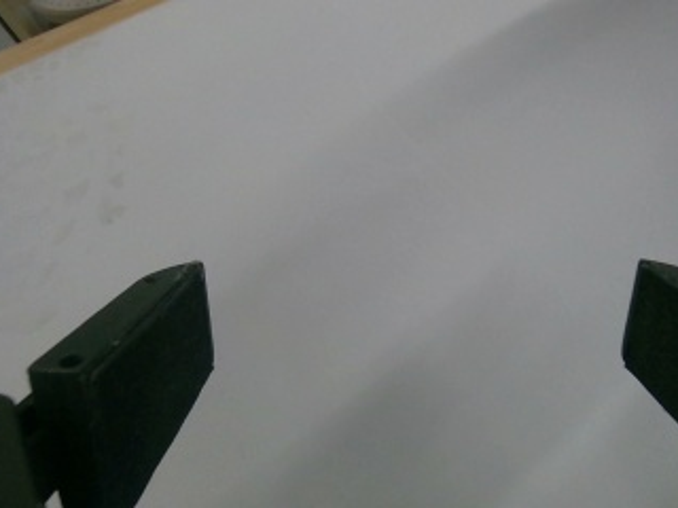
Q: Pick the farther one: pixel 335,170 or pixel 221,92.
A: Pixel 221,92
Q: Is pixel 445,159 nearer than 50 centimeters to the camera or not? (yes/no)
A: Yes
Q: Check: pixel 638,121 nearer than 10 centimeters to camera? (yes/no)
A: No
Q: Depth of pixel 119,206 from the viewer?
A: 22.2 centimeters
